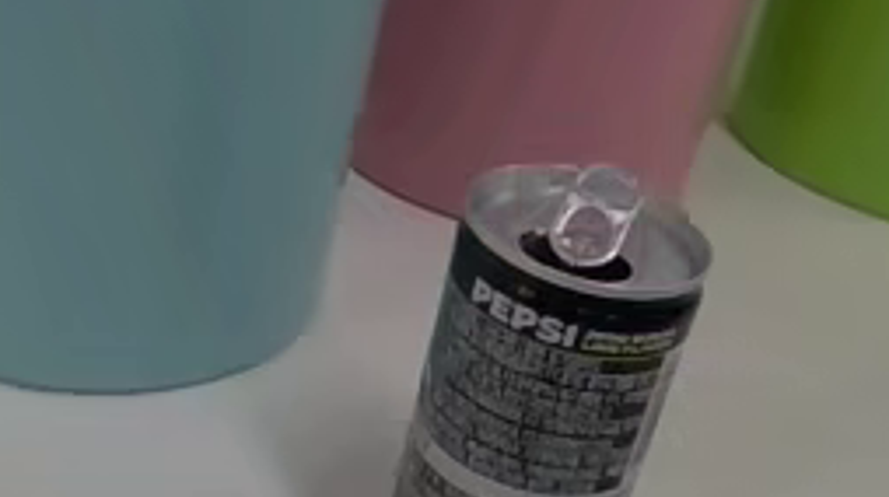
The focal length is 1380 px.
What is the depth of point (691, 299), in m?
0.28
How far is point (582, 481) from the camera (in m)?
0.29
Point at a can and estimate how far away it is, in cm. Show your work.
Location: (544, 414)
Edges: (420, 384), (648, 441)
Span in pixels = sqrt((648 - 420)**2 + (441 - 384)**2) = 235 px
Physical span ~ 5.0 cm
Distance = focal length * physical span / span in pixels = 1380 * 5.0 / 235 = 29.4 cm
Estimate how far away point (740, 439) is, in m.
0.42
